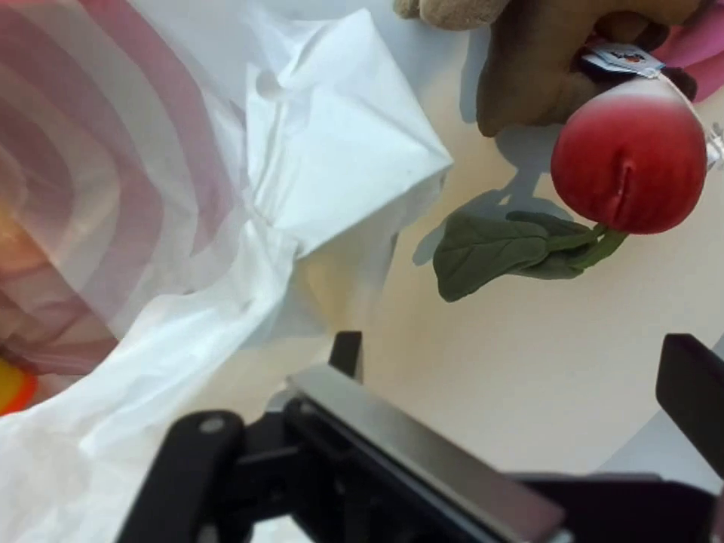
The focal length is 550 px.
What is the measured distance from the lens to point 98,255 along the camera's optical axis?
1.096ft

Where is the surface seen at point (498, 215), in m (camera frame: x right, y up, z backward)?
(0.096, 0.040, -0.383)

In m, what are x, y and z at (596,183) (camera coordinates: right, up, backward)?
(0.114, 0.043, -0.261)

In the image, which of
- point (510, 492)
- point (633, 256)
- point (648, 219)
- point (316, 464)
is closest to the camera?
point (510, 492)

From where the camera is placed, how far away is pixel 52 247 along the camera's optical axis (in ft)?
1.069

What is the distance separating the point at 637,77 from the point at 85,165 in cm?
29.5

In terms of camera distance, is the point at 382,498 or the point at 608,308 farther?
the point at 608,308

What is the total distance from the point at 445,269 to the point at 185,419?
0.276 meters

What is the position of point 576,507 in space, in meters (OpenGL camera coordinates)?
(0.033, -0.037, -0.083)

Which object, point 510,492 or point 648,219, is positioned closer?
point 510,492

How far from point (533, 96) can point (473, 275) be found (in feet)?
0.383

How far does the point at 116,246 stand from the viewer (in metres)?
0.334

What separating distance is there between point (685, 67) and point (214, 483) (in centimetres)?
37.1

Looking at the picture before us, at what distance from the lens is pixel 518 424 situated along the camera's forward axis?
18.92 inches

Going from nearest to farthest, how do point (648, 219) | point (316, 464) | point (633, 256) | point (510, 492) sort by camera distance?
point (510, 492), point (316, 464), point (648, 219), point (633, 256)

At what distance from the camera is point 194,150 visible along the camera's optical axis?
0.312 meters

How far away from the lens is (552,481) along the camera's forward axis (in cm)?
9.1

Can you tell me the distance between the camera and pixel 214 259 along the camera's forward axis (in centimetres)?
34.0

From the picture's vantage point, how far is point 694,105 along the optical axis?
0.368m

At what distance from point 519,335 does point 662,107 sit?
22.8 centimetres

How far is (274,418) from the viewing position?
116 millimetres

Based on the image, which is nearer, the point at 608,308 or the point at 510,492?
the point at 510,492
